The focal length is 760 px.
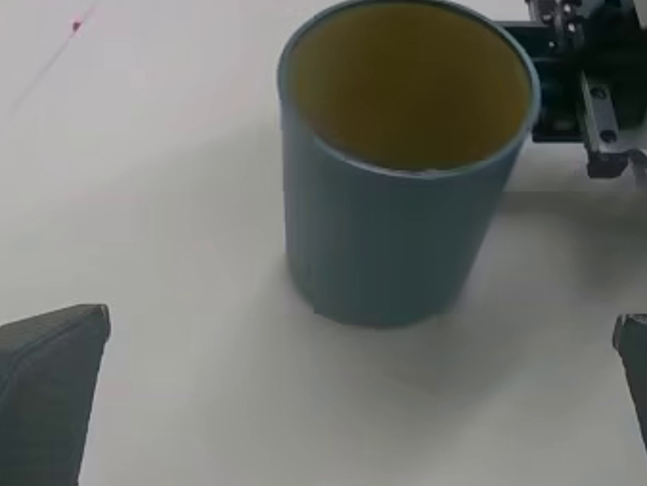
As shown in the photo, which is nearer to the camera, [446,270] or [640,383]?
[640,383]

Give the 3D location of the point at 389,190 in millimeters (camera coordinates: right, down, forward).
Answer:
(21, -16, 241)

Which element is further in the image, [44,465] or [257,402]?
[257,402]

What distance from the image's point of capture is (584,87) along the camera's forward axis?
0.295 m

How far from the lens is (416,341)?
0.298 m

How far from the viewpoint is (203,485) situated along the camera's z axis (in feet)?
0.818

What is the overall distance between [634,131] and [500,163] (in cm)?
9.2

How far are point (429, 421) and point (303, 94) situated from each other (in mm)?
127

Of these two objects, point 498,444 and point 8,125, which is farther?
point 8,125

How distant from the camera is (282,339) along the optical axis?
29.4cm

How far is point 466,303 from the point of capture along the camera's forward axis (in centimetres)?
31.3

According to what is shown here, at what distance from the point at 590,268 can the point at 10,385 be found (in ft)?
0.964

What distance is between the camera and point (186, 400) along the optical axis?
274 millimetres

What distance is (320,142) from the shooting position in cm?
24.2

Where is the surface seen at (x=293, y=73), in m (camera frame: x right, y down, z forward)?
(-0.010, -0.058, 0.263)

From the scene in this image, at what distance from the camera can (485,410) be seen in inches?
10.85

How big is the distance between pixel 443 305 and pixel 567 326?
0.168 feet

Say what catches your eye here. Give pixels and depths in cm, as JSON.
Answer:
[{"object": "mug", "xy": [399, 188], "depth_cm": 23.9}]
